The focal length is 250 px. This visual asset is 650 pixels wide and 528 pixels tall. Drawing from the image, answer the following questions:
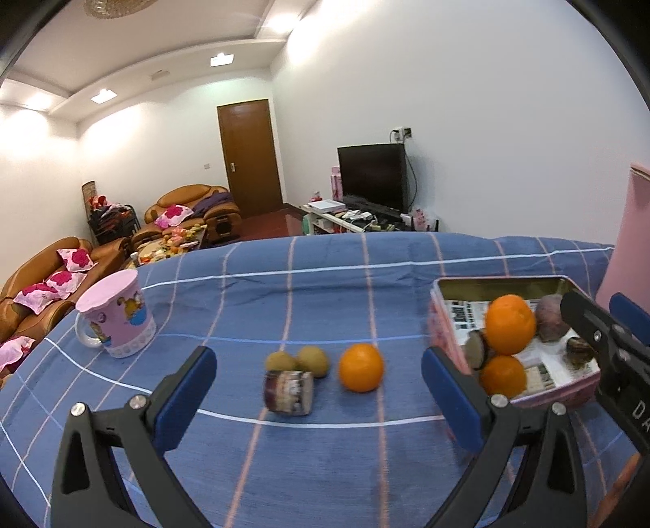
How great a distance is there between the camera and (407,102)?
1.234 meters

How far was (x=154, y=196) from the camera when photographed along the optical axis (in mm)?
3310

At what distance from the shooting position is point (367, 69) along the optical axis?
139.5 cm

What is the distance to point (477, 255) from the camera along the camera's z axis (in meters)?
0.257

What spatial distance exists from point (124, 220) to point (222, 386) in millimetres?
4010

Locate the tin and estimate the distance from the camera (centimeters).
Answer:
(441, 325), 18.7 centimeters

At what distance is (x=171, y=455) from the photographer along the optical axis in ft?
0.424

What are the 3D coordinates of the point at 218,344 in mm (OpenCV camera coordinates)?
(-106, 71, 245)

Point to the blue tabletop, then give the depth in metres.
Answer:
(325, 455), 0.136 metres

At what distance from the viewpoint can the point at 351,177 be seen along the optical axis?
6.146 ft

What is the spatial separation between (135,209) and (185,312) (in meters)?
4.266

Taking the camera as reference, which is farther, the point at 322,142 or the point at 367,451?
the point at 322,142

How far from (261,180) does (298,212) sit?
948mm

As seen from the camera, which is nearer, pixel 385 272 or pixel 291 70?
pixel 385 272

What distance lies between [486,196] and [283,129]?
3.470 meters

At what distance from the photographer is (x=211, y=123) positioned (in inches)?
129.09

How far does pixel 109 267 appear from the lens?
2062mm

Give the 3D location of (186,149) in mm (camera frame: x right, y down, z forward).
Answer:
(-2155, -2099, 3274)
